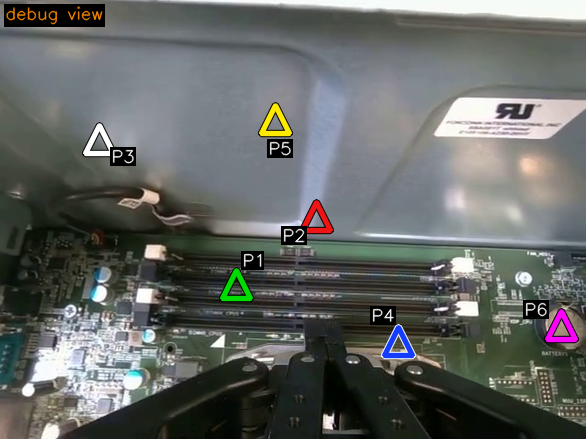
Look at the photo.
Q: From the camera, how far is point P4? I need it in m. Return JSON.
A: {"value_m": 0.175}
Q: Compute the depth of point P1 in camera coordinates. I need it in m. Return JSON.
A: {"value_m": 0.180}
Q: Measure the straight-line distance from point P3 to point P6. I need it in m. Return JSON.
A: {"value_m": 0.214}
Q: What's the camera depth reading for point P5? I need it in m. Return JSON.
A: {"value_m": 0.096}
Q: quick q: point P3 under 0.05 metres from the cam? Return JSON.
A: {"value": false}
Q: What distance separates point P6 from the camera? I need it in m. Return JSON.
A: {"value_m": 0.175}
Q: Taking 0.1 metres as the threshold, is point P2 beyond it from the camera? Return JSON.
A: {"value": true}
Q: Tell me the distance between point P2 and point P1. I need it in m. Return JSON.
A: {"value_m": 0.055}
